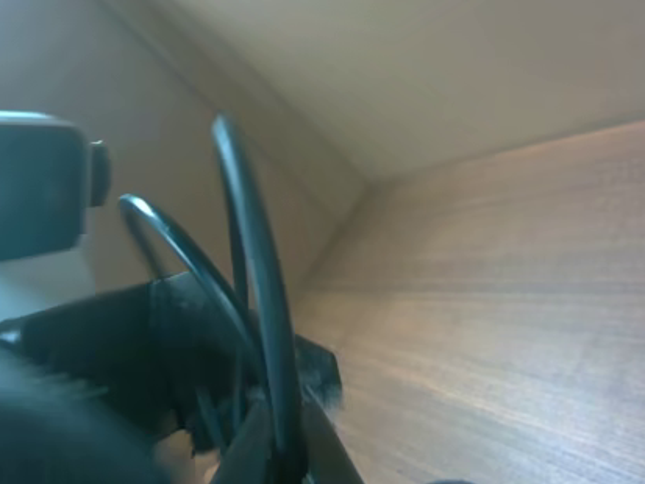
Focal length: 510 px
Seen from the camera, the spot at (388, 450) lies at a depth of 55.0 centimetres.
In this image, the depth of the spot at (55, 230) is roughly 15.7 centimetres.
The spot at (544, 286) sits 53.9 centimetres from the camera.
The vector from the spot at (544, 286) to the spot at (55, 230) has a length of 49.7 centimetres.
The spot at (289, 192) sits 101.4 centimetres from the camera.
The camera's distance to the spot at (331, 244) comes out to 102.6 centimetres.
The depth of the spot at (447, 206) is 78.7 centimetres.
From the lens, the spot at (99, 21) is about 88.0 centimetres away.
